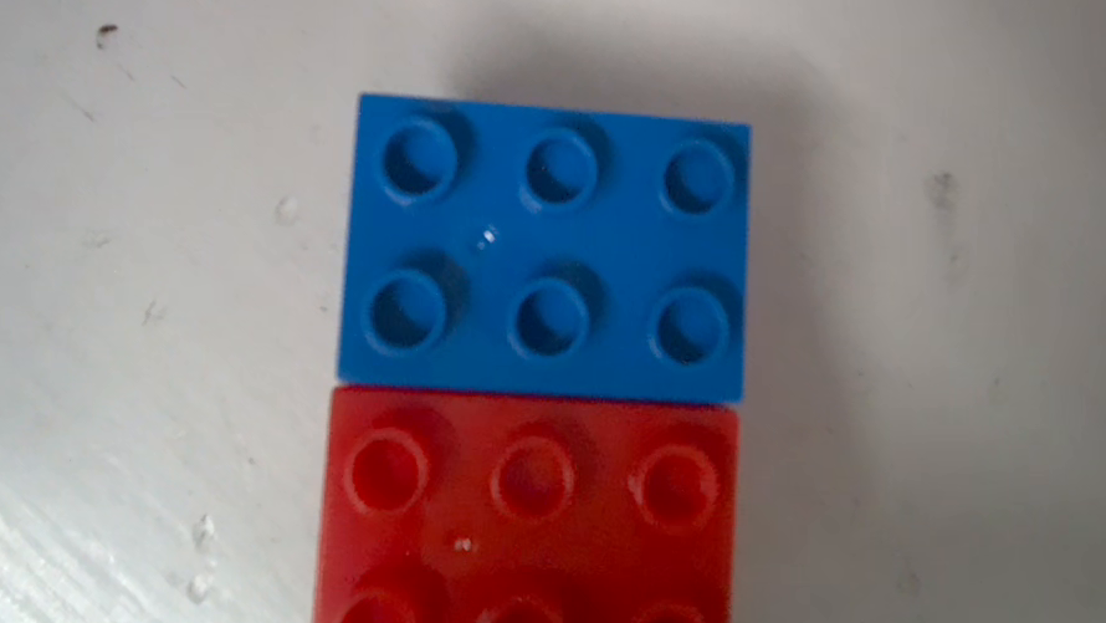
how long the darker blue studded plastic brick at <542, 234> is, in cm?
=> 4.0
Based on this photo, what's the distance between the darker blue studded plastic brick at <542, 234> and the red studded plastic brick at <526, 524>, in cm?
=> 2.7
